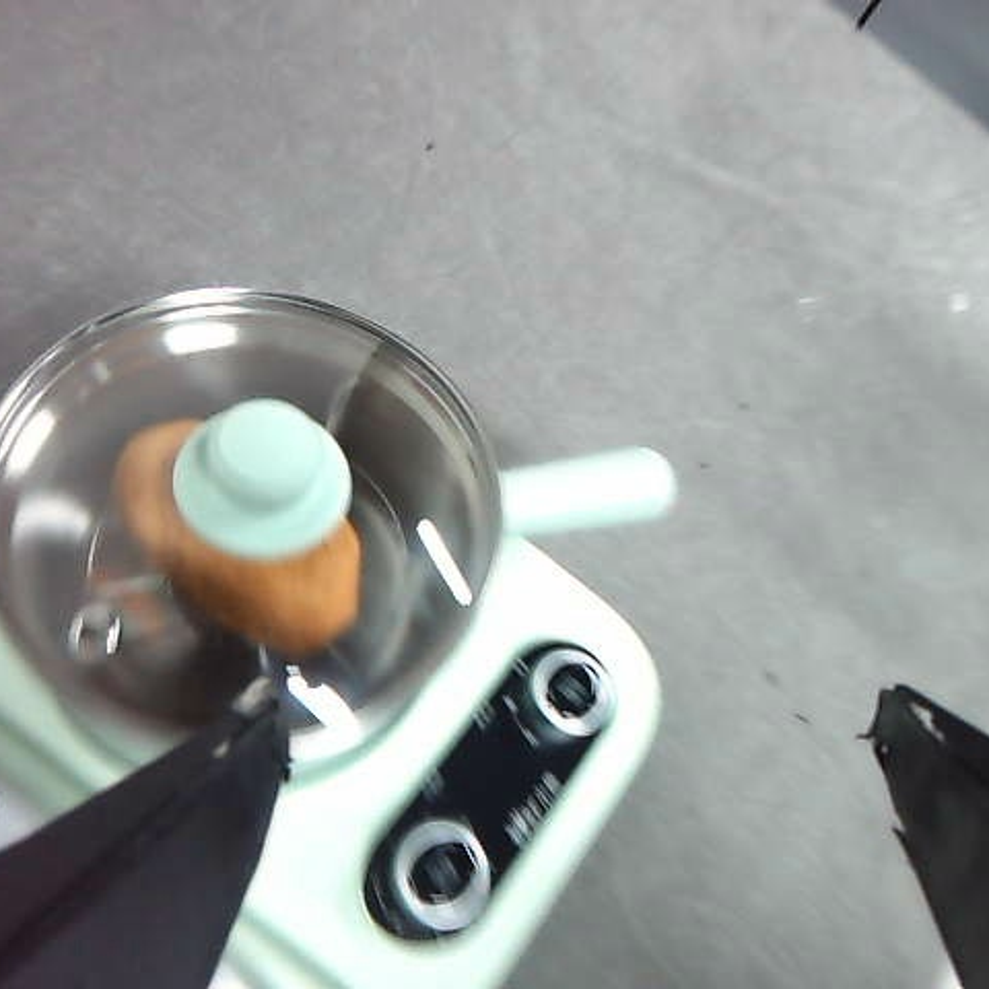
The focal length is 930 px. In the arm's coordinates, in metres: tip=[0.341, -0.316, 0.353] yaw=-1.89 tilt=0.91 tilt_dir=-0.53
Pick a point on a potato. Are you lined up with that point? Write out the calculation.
Potato: at (287, 600)
Going straight down, the gripper lands at: (402, 923)
Error right in the picture ≈ -0.051 m
Error up in the picture ≈ 0.078 m
Picture right, in the arm's axes = (cos(yaw), sin(yaw)) = (cos(-1.89), sin(-1.89)) = (-0.314, -0.949)
Picture up, in the arm's axes = (-sin(yaw), cos(yaw)) = (0.949, -0.314)
Move = error right × picture right + error up × picture up = -0.051 × (-0.314, -0.949) + 0.078 × (0.949, -0.314) = (0.090, 0.024) m
Goal = tip + move = (0.341, -0.316) + (0.090, 0.024) = (0.431, -0.292) m
Distance to move = √(0.090² + 0.024²) = 0.093 m
Lined up (within 0.02 m)? 0.093 ≥ 0.02, so no
